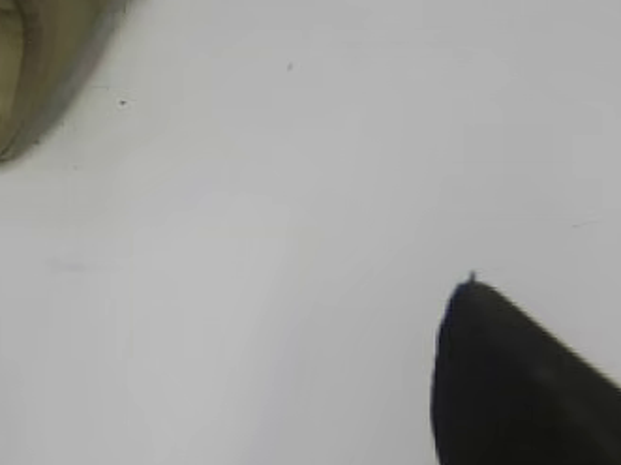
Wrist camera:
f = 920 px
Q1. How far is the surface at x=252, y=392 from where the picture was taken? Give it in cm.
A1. 34.9 cm.

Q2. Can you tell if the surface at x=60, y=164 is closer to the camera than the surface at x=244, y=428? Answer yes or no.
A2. No.

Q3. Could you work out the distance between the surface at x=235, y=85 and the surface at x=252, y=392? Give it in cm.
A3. 15.0 cm.

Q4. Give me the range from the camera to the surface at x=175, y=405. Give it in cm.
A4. 34.4 cm.

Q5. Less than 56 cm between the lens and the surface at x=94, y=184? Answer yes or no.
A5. Yes.

